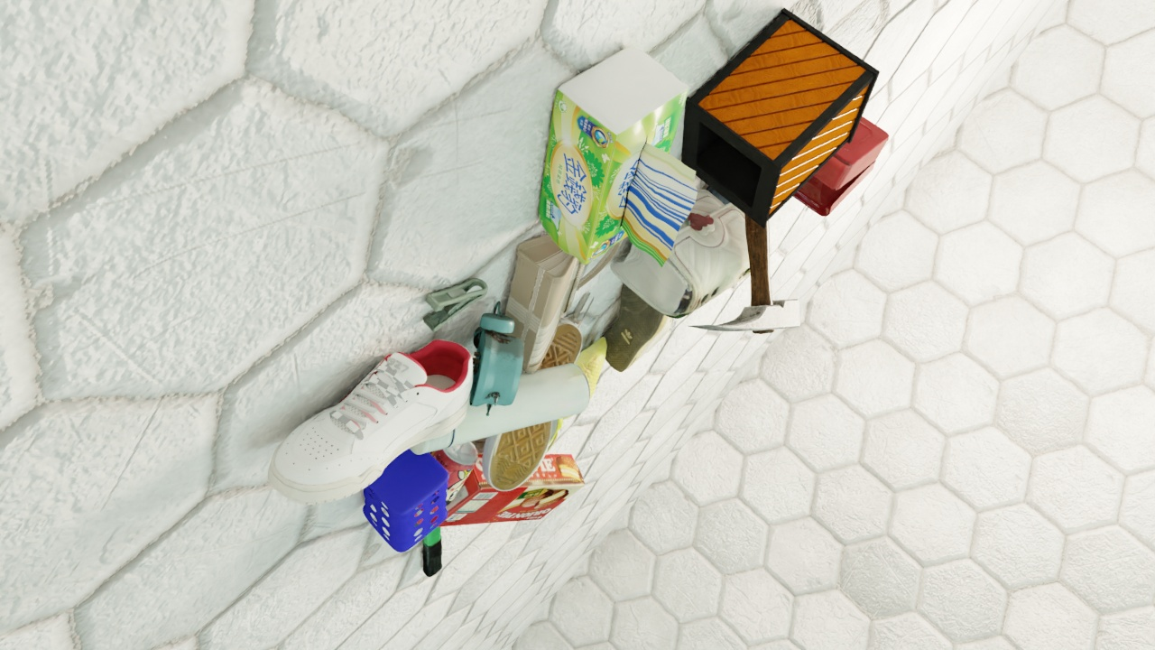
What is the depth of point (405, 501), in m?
0.976
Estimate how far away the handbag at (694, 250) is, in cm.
113.9
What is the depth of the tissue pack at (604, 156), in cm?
80.1
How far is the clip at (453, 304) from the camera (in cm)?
83.8
